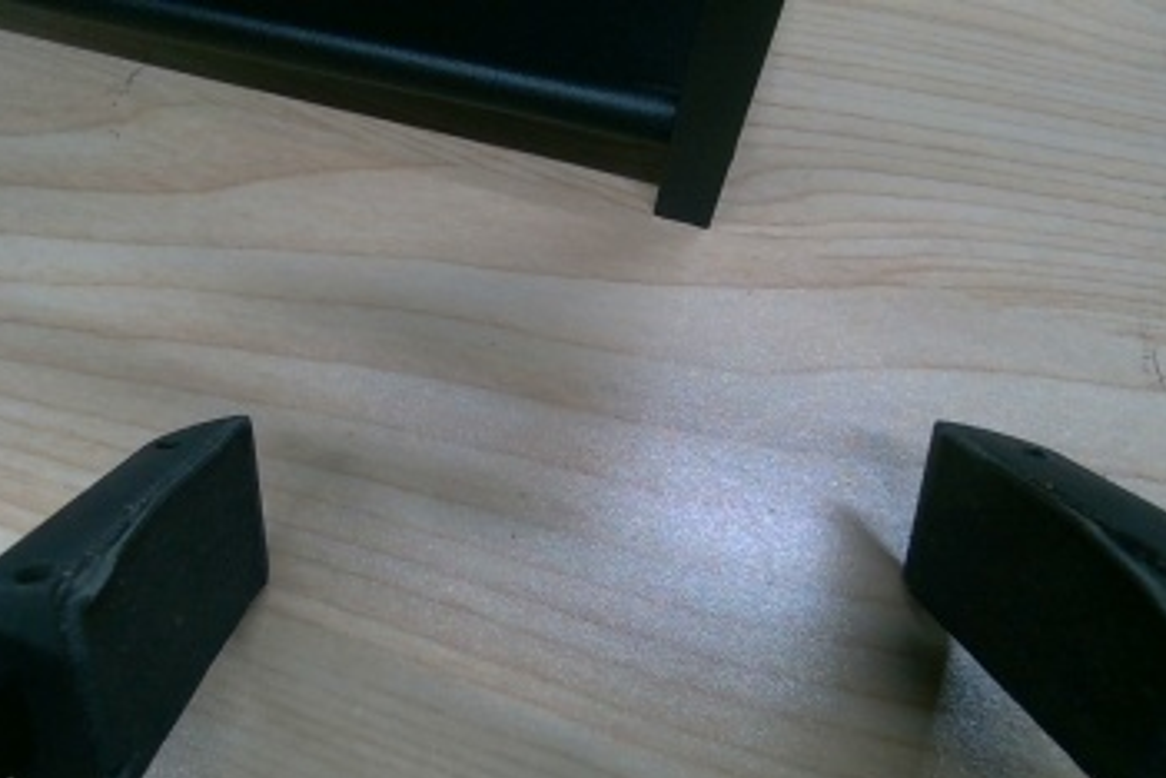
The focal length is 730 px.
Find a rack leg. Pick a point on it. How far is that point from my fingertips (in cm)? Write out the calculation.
Where the fingertips would meet: at (577, 440), depth ≈ 11.2 cm
Rack leg: at (699, 164), depth ≈ 14.7 cm
Forward = object depth - fingertip depth = 14.7 - 11.2 = 3.5 cm
Right of the fingertips ≈ 2.8 cm
Down from the fingertips ≈ -5.4 cm
Distance = √(forward² + right² + down²) = √(3.5² + 2.8² + (-5.4)²) = 7.0 cm
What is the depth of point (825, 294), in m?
0.15
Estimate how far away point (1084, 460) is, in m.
0.13
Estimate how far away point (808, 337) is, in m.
0.15
